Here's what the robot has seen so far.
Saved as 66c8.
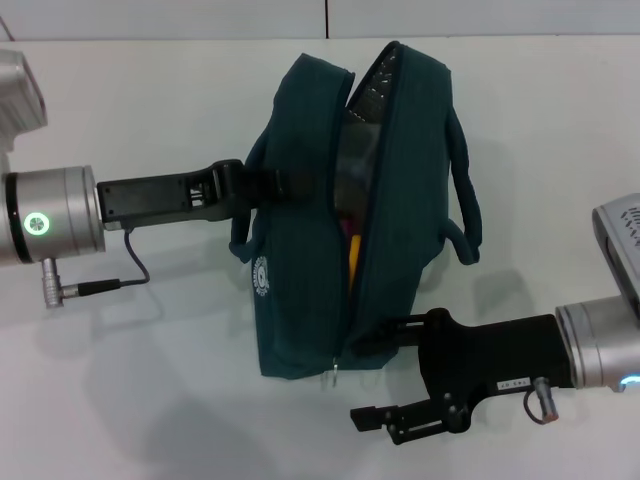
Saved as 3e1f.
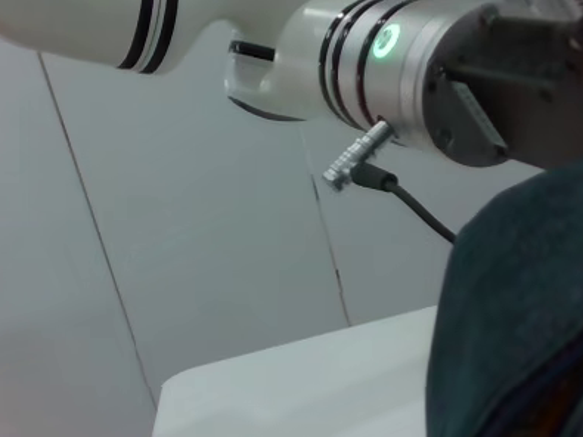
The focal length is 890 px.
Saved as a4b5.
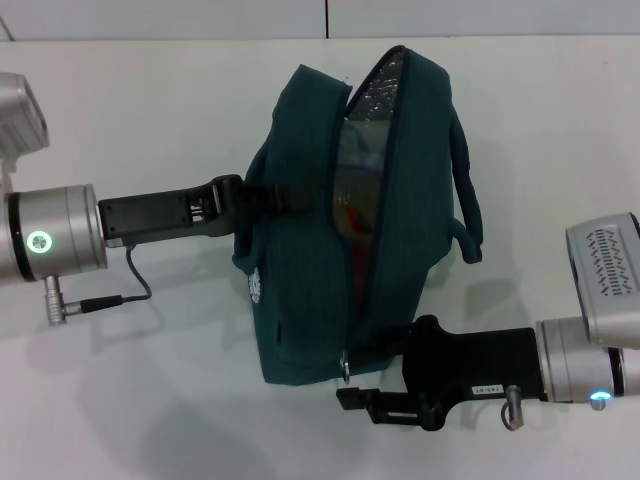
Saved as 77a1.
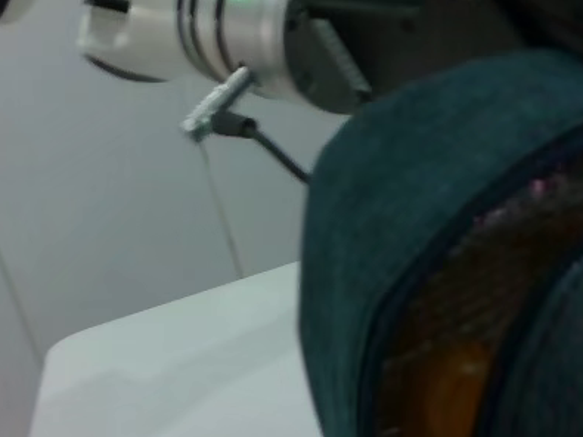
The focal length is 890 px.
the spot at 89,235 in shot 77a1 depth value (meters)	1.45
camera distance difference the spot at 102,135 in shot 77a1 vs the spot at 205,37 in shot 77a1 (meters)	1.05
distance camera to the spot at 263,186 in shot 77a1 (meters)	1.44
